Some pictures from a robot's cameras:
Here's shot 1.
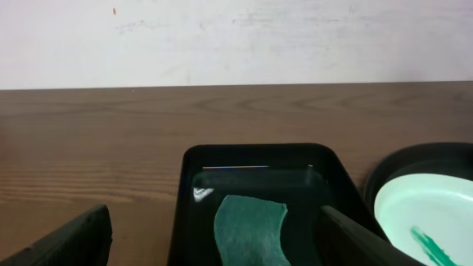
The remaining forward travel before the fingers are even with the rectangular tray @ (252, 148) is 0.224 m.
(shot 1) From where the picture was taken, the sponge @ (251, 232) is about 0.245 m away.
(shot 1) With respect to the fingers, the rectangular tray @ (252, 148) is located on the right.
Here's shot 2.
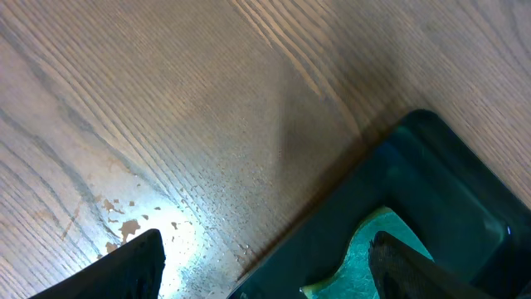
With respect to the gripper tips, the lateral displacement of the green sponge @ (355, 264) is 0.082 m to the right.
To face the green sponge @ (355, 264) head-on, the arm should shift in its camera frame down.
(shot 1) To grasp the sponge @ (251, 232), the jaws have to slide right.
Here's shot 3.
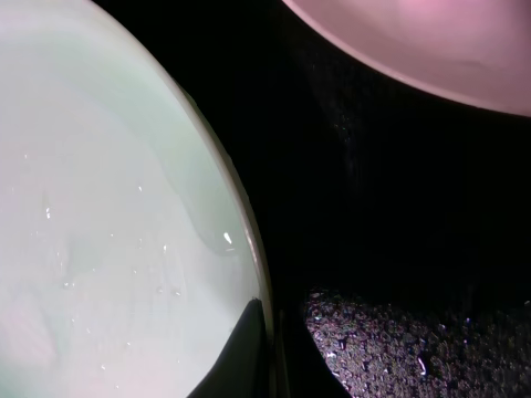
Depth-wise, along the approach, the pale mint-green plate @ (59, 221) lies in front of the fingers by 0.046 m.
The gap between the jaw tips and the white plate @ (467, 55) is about 0.086 m.
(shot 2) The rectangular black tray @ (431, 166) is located 0.258 m from the end effector's fingertips.
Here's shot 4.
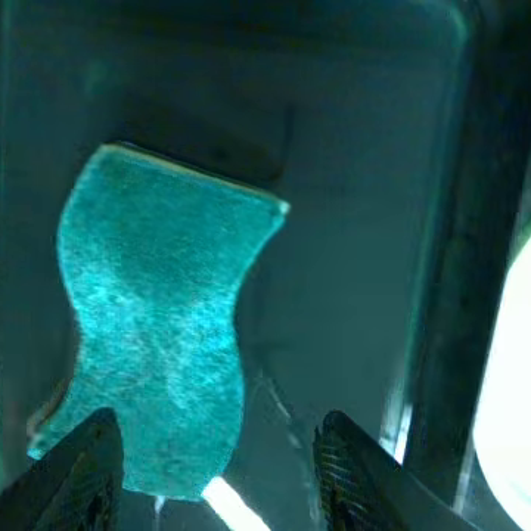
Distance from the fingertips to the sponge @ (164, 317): 0.075 m.
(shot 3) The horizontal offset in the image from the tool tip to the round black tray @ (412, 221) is 0.042 m to the right.
